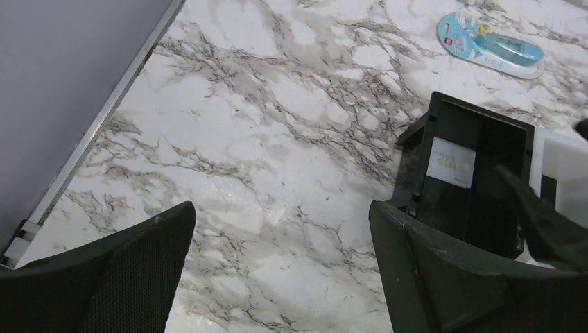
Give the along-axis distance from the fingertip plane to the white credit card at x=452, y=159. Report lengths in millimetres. The white credit card at x=452, y=159: 174 millimetres.
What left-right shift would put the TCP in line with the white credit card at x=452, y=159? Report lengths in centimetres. Should be 21.0 centimetres to the right.
